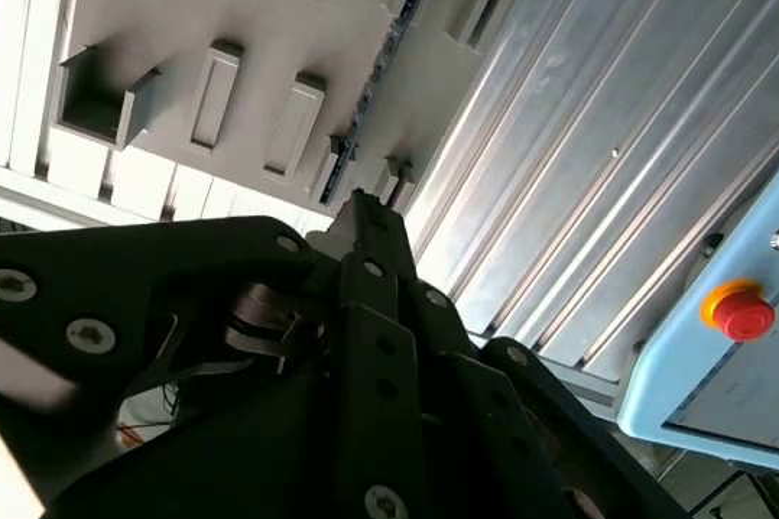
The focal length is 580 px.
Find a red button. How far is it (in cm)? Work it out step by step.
Position in the image: (742, 310)
Edge pixels: (725, 298), (762, 334)
Span in the image = √((762 - 725)² + (334 - 298)²) = 52 px
Actual span ≈ 2.9 cm
Distance = focal length · actual span / span in the image = 580 · 2.9 / 52 = 32.3 cm
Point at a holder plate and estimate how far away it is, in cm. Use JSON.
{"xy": [288, 15], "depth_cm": 29.3}
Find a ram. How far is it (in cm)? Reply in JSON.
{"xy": [373, 88], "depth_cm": 30.5}
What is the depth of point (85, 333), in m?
0.075
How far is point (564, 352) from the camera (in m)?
0.423
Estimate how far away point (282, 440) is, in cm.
7.8
